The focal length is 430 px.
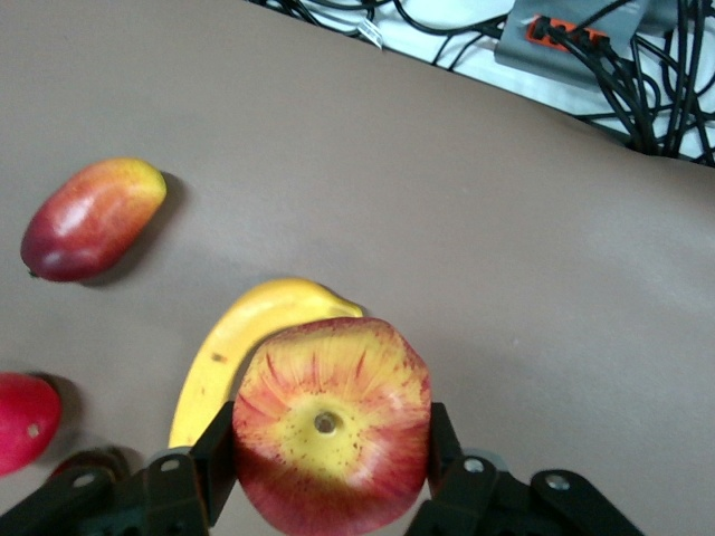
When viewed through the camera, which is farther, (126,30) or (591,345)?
(126,30)

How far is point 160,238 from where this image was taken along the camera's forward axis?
365mm

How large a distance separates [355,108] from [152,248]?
208mm

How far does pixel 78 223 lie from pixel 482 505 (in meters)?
0.332

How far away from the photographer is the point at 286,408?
0.130 metres

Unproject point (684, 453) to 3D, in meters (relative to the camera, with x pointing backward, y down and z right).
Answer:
(-0.336, 0.142, 0.253)

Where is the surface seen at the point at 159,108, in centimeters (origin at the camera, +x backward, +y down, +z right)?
(-37.1, -14.2, -17.4)

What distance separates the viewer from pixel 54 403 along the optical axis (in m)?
0.337

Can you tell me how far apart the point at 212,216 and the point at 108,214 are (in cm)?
7.7

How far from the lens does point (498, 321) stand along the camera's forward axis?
0.348 metres

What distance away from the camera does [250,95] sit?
0.368 meters

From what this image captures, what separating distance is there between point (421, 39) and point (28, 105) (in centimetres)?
34.8

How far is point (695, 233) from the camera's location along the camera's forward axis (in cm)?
34.3

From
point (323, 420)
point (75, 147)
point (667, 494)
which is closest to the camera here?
point (323, 420)

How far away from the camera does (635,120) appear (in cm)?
32.0

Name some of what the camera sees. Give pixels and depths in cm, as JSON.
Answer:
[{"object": "apple", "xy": [331, 429], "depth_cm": 12.9}, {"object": "banana", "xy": [240, 347], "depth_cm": 32.3}, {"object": "plain pinkish-red fruit", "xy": [21, 420], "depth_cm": 31.0}]

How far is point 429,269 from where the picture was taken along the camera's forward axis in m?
0.353

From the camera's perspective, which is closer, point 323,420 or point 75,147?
point 323,420
